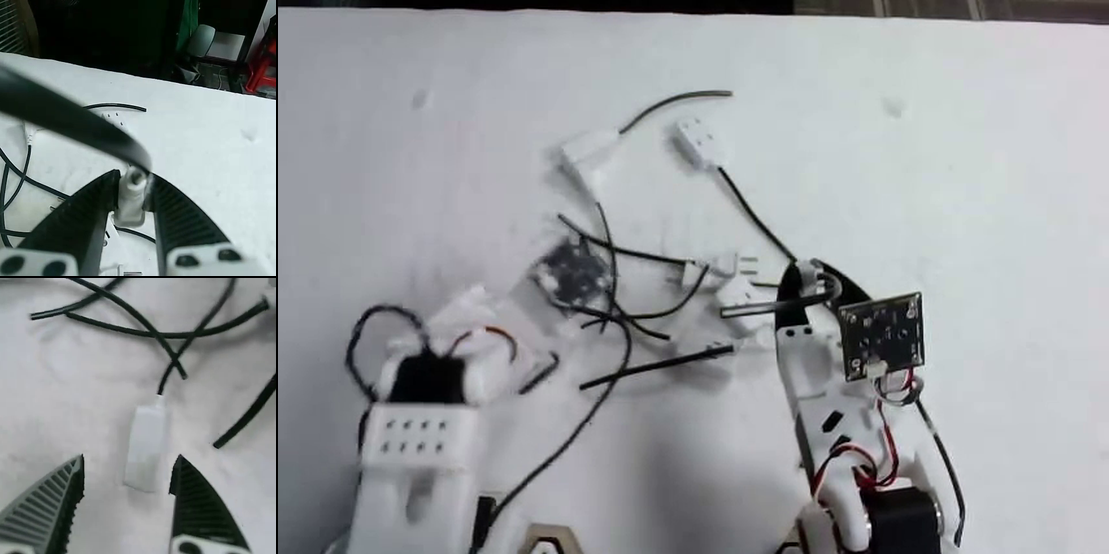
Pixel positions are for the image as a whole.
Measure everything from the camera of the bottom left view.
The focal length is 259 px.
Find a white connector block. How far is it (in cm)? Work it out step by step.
Pixel: (147, 445)
Endpoints: (140, 490), (155, 395)
Apparent span = sqrt((155 - 140)^2 + (490 - 395)^2) = 96 px
Physical span: about 6.3 cm
Depth = focal length * physical span / apparent span = 259 * 6.3 / 96 = 17.0 cm
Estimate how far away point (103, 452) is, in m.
0.189
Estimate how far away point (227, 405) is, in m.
0.157
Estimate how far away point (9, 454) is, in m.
0.223
